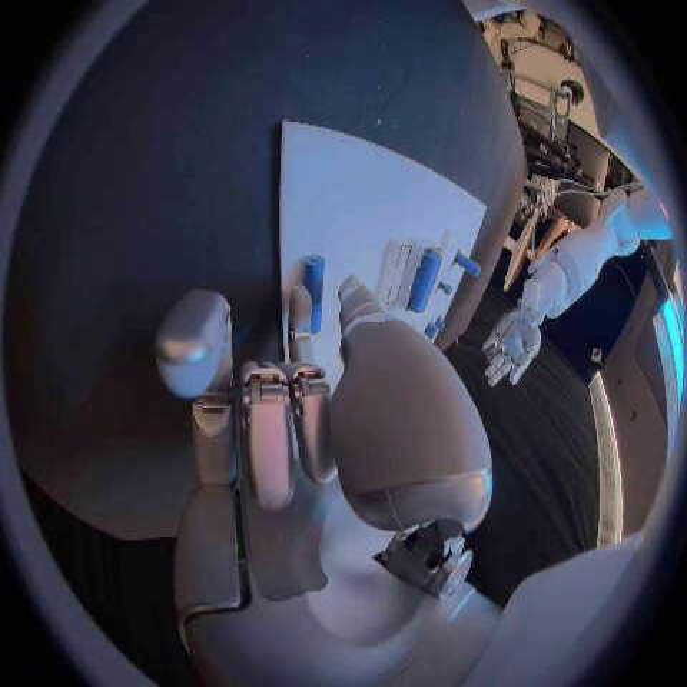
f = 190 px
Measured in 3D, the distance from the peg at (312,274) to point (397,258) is 9.8 cm.
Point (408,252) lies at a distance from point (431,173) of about 7.7 cm.
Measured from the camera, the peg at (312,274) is 12.8 cm away.
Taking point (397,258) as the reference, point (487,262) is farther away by 28.1 cm.
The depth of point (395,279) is 19.7 cm.
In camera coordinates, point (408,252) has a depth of 18.6 cm.
